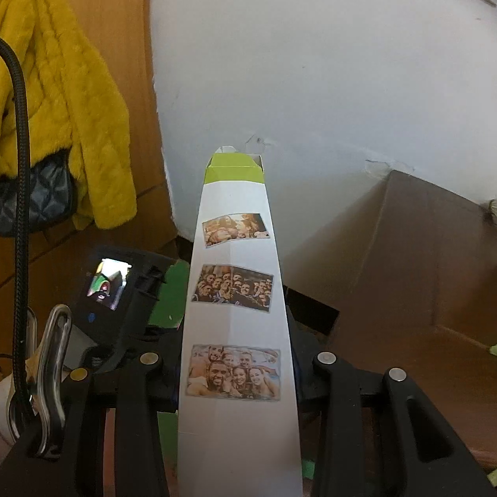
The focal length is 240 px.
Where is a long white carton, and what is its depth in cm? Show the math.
Position in the image: (235, 329)
Endpoints: (183, 322), (288, 322)
Apparent size = 288 − 183 = 105 px
True size ≈ 3.9 cm
Depth = focal length × true size / apparent size = 240 × 3.9 / 105 = 8.9 cm
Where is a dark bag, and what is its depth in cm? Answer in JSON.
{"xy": [32, 202], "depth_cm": 34.4}
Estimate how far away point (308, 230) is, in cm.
53.9
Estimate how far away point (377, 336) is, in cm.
11.8
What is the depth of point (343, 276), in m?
0.538
